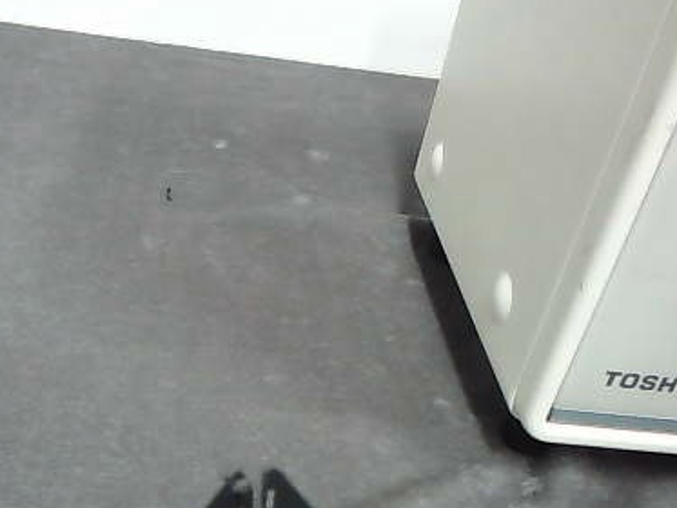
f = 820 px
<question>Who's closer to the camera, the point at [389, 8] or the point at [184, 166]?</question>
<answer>The point at [184, 166]</answer>
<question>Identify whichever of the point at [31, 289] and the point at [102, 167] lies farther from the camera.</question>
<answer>The point at [102, 167]</answer>
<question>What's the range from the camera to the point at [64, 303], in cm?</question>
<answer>34.8 cm</answer>
